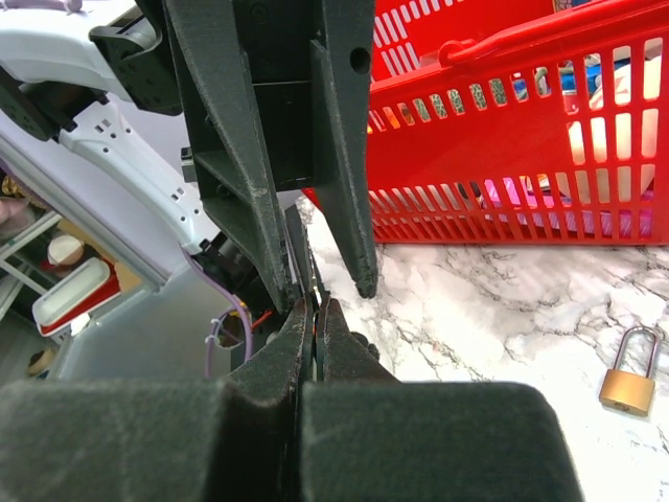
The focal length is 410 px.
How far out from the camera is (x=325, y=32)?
13.8 cm

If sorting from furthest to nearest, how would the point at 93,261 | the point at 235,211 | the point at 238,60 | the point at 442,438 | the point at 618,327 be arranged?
the point at 93,261 > the point at 618,327 > the point at 235,211 > the point at 238,60 > the point at 442,438

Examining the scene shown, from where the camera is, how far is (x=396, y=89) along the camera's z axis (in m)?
0.33

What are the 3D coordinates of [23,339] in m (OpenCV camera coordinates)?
(-1.952, 0.535, 2.522)

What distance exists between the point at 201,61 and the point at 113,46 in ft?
0.61

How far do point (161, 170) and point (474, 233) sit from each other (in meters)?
0.37

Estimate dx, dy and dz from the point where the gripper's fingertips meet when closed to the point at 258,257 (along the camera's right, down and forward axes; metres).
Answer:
(-0.023, -0.018, 0.001)

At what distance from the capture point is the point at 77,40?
290 millimetres

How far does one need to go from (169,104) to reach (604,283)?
393mm

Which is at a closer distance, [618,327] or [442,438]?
[442,438]

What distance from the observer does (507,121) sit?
12.60 inches

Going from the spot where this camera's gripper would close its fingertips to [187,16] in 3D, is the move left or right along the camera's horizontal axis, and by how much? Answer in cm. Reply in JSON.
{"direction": "left", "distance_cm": 4.0}

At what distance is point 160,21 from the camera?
229mm

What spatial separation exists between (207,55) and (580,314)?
0.37 m

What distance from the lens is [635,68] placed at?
0.25m

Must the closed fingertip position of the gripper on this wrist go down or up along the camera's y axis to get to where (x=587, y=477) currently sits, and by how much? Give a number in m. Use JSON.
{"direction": "down", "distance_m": 0.137}

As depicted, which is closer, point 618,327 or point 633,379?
point 633,379

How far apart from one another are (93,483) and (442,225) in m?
0.47

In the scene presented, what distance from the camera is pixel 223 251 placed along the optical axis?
0.52 metres

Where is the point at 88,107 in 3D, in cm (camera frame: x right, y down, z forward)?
(-26.5, -15.5, 43.1)

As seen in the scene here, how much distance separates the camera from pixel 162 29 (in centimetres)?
23.2

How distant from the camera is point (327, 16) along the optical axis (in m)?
0.14

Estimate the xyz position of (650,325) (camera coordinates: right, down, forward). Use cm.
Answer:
(25.5, 5.9, 33.0)

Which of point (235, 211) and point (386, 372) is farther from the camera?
point (235, 211)

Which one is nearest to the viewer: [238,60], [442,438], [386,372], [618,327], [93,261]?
[442,438]

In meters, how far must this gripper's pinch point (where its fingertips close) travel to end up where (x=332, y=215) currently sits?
0.04

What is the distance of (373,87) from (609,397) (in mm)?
300
